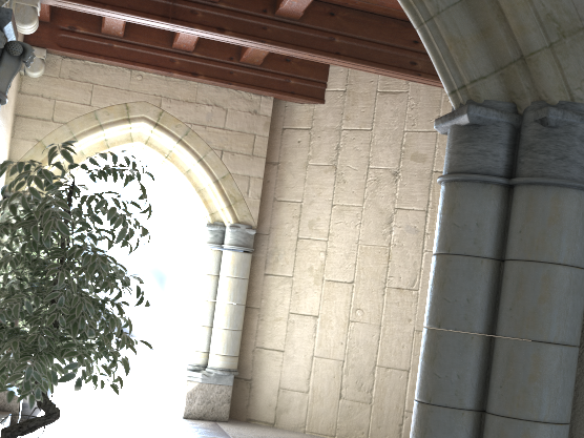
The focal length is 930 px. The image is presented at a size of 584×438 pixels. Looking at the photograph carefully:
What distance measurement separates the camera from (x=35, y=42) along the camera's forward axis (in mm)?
7968

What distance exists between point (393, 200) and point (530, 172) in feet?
17.2

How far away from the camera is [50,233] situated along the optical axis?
3595 millimetres

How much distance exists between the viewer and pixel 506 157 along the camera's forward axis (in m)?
2.81

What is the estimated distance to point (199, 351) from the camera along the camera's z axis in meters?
8.41

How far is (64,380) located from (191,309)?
659 cm

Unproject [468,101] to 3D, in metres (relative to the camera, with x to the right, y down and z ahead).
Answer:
(0.54, -0.36, 2.87)

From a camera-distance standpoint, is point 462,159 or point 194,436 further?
point 194,436

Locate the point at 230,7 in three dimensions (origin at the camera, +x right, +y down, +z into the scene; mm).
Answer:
(-427, -1491, 6834)

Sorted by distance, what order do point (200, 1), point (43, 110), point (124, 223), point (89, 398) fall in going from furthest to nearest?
point (89, 398) > point (43, 110) > point (200, 1) > point (124, 223)

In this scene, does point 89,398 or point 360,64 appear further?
point 89,398

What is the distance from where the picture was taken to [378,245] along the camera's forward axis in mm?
7985

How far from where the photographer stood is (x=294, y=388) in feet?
26.9

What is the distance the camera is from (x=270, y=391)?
8.33 m

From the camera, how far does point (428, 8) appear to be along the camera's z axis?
2847 mm

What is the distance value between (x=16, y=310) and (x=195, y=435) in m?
3.90

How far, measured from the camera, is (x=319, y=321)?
8.17 metres

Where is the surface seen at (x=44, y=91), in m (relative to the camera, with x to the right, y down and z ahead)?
(-2.05, -1.05, 8.09)

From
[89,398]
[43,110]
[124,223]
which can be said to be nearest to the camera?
[124,223]

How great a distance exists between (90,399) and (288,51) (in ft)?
12.7

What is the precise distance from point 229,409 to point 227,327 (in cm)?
73

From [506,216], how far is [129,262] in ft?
24.8

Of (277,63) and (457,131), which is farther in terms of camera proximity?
(277,63)
